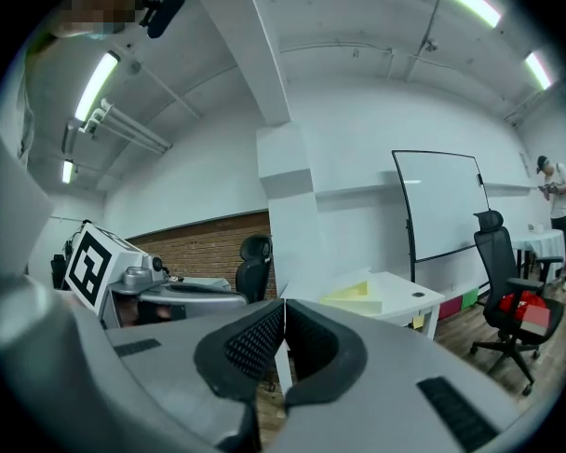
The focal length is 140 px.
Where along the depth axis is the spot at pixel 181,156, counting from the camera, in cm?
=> 155.4
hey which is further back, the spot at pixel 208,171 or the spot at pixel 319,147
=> spot at pixel 208,171
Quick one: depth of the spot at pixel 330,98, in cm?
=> 118.4
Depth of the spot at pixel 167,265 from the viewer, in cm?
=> 160.0
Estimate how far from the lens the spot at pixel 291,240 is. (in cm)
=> 110.8
